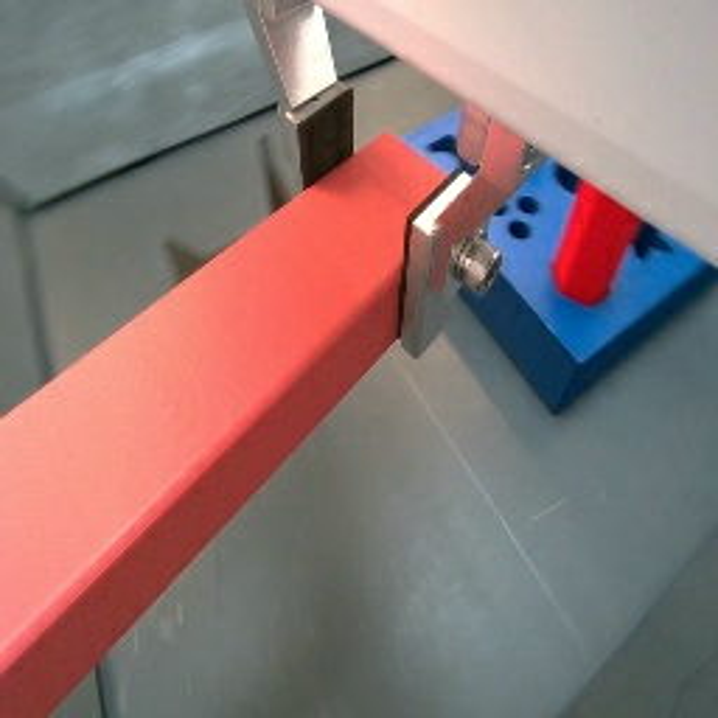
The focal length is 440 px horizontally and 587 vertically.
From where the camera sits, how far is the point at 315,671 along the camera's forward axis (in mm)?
254

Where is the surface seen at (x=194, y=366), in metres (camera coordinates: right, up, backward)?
(-0.039, -0.001, -0.109)

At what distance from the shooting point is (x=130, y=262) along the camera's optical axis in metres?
0.419

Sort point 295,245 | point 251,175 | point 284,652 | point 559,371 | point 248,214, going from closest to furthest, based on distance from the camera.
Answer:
point 295,245 → point 284,652 → point 559,371 → point 248,214 → point 251,175

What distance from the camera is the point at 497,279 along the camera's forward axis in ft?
1.100

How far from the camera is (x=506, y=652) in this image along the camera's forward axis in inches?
10.07

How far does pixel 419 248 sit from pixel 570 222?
228 mm

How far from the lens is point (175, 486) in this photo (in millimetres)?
96

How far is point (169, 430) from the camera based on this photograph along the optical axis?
0.101 metres

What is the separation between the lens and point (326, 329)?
0.116 m

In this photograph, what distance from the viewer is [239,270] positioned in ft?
0.411

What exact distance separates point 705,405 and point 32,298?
1.863ft

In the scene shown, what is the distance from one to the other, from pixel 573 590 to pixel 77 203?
1.729 ft

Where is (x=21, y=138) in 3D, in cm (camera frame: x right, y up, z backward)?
(-34.1, 17.1, -44.8)

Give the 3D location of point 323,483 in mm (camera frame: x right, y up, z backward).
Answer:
(-19, -66, -309)

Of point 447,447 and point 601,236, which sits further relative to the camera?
point 447,447

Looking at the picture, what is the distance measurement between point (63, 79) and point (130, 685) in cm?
45.4

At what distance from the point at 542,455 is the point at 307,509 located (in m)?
0.170

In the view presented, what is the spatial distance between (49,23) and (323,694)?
54.5cm

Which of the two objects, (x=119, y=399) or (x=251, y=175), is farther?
(x=251, y=175)

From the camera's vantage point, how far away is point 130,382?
0.350ft

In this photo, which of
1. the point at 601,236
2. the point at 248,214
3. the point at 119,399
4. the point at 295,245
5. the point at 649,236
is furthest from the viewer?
the point at 248,214
